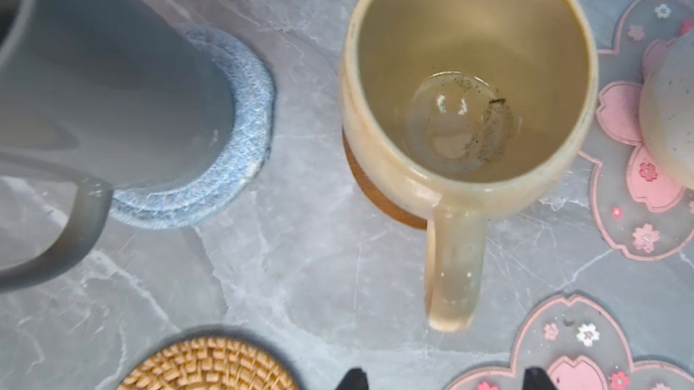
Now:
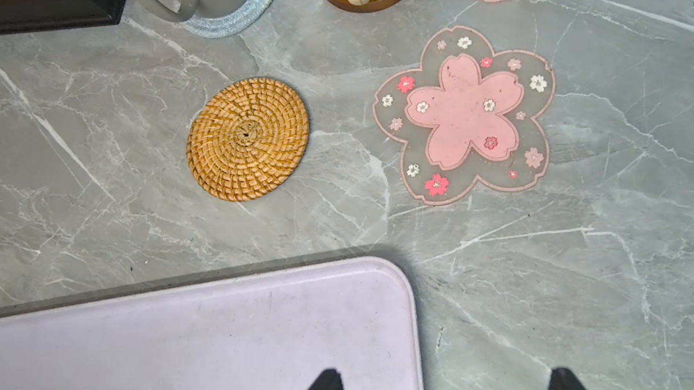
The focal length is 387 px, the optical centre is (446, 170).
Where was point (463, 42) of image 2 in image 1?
[587, 334]
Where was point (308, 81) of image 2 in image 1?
[317, 353]
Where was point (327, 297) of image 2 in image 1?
out of view
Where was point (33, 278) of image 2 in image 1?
out of view
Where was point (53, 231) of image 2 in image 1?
out of view
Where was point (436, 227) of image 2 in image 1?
out of view
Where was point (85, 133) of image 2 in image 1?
out of view
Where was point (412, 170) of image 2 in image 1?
out of view
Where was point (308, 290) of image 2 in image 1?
out of view
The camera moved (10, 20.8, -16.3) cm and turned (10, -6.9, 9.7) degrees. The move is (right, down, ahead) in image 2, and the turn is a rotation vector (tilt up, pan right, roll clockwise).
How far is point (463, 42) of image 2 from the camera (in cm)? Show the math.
Match in image 1: (587, 334)
Lens distortion: small, but non-square pixels can throw off triangulation
Depth ≈ 34.7 cm
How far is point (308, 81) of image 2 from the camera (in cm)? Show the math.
Match in image 1: (317, 353)
Lens distortion: small, but non-square pixels can throw off triangulation
Depth ≈ 35.2 cm
